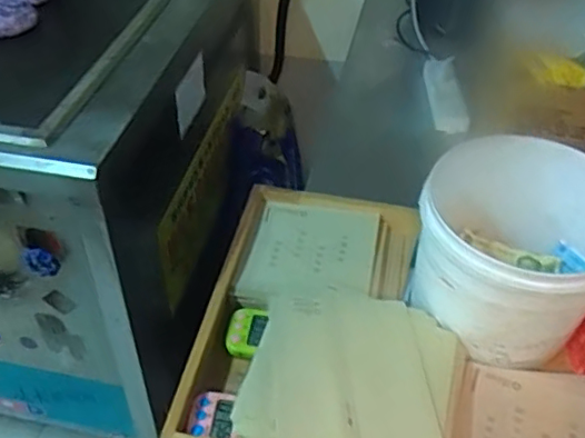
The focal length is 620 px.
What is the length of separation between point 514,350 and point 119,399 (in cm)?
80.7

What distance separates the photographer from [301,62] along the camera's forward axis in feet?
5.551

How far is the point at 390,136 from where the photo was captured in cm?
109.2

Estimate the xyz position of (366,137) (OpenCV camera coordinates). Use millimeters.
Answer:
(128, -142, 1102)

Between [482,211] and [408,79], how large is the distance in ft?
1.621

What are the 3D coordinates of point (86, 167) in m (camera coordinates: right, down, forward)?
(-0.265, -0.067, 0.789)

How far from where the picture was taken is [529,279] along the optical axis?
1.973 feet

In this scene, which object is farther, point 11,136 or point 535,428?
point 11,136

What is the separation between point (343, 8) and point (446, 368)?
1156mm

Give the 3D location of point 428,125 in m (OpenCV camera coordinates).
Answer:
(0.241, -0.167, 1.130)

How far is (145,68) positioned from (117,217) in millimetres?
309

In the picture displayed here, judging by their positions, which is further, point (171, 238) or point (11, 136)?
point (171, 238)

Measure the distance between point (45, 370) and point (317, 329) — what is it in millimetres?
732

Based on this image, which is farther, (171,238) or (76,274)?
(171,238)

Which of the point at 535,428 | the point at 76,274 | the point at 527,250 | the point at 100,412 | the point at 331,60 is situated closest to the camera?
the point at 535,428

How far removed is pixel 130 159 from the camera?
1074 millimetres

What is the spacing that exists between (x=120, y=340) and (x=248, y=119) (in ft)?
1.950

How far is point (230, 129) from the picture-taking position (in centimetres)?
140.3

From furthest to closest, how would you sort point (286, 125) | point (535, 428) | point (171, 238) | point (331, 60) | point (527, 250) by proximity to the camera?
point (331, 60)
point (286, 125)
point (171, 238)
point (527, 250)
point (535, 428)

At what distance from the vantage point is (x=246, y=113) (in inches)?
56.12

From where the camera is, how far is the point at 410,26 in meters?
1.334

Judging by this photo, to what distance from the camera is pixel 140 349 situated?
1249 mm

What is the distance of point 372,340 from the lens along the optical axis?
2.240 ft
